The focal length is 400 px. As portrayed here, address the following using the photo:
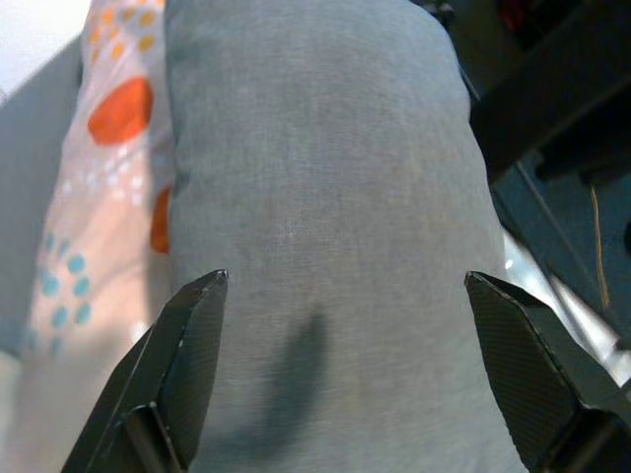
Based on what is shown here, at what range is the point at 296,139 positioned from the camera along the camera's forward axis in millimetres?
186

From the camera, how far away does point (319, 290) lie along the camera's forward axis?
17.4cm

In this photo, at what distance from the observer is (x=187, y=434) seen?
7.8cm

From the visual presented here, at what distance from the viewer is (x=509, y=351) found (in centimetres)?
8.9

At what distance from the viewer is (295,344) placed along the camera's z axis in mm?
169

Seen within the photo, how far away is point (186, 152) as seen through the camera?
0.192 metres

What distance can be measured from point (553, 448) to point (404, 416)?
11.5cm

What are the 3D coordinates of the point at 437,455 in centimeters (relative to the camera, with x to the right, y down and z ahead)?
(5.8, 10.6, 18.3)

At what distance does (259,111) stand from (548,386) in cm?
15.9

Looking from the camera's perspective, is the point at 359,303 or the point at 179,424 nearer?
the point at 179,424

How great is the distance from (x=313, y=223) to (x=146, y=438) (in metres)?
0.120

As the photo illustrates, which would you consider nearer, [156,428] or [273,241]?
[156,428]

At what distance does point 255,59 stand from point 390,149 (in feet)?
0.266

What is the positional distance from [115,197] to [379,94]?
0.621ft

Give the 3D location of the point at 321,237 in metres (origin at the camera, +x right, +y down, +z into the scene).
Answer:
(0.004, 0.004, 0.177)

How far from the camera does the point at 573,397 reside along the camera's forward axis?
7.0 centimetres

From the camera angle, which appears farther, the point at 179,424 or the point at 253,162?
the point at 253,162

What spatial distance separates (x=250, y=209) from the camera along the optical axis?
17.5cm

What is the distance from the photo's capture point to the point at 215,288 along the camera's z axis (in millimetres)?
104

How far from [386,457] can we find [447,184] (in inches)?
5.35

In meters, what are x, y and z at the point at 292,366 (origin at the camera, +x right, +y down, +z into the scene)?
(-0.009, 0.058, 0.168)
